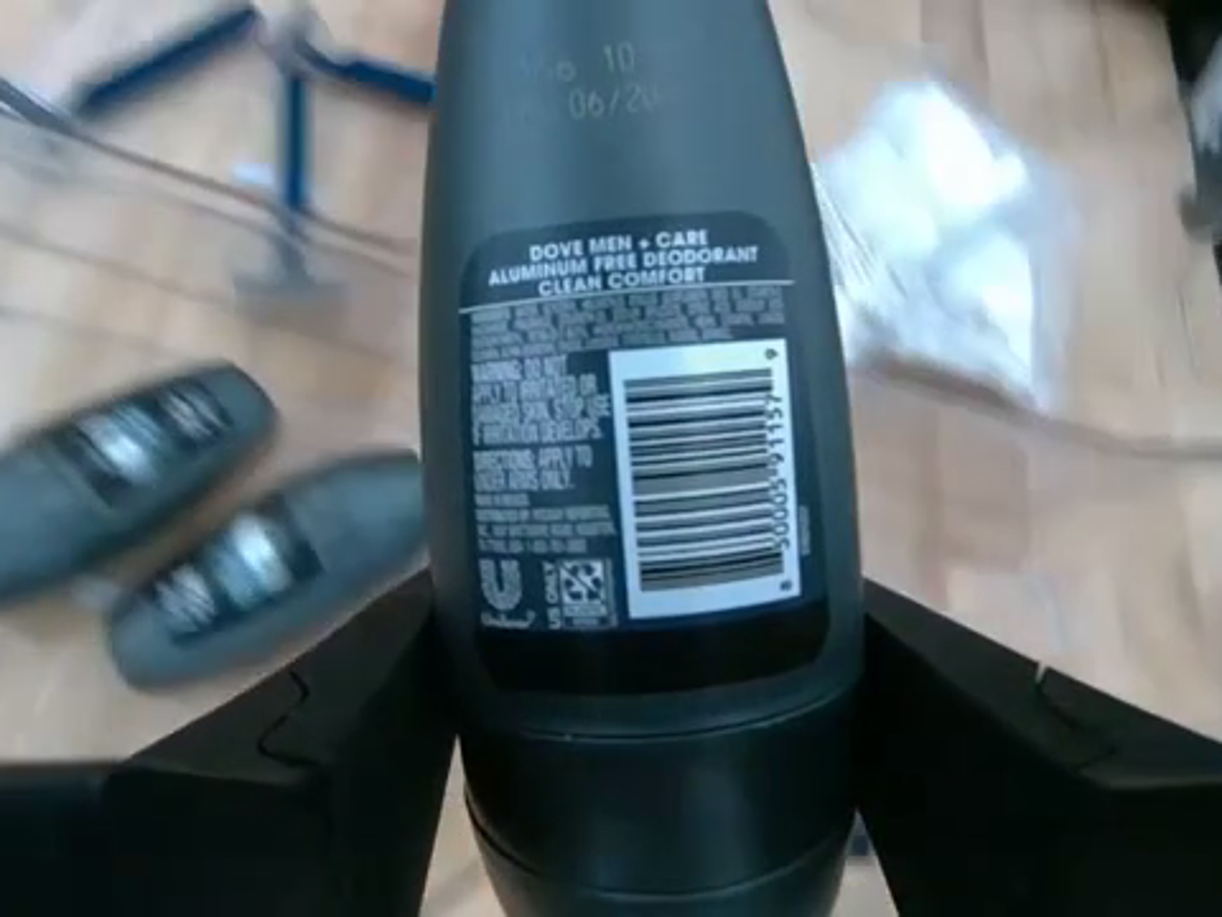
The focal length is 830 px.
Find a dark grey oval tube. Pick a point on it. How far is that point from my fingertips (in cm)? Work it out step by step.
Where the fingertips would meet: pixel (643, 611), depth ≈ 11.0 cm
Dark grey oval tube: pixel (642, 457), depth ≈ 6.9 cm
Ahead = object depth − fingertip depth = 6.9 − 11.0 = -4.1 cm
Right of the fingertips ≈ -0.4 cm
Down from the fingertips ≈ -2.0 cm
Straight-line distance = √(ahead² + right² + down²) = √((-4.1)² + (-0.4)² + (-2.0)²) = 4.6 cm
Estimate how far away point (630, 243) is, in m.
0.070
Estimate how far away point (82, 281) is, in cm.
30.6
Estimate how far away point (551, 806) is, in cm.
7.6
